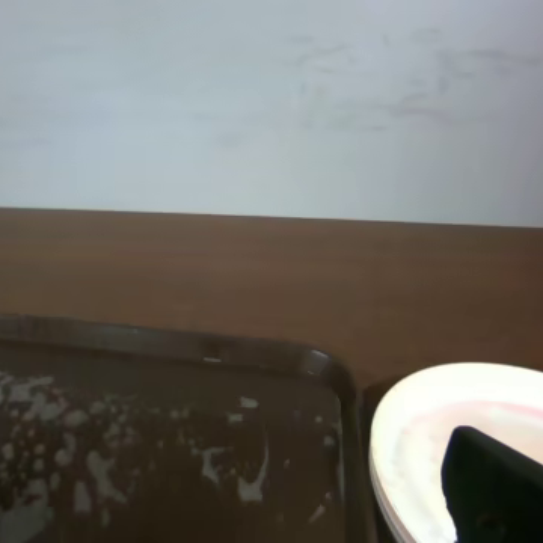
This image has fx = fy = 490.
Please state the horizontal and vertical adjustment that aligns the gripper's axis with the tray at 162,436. left 3.0cm, down 15.7cm
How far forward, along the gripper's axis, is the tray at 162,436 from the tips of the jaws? 16.9cm
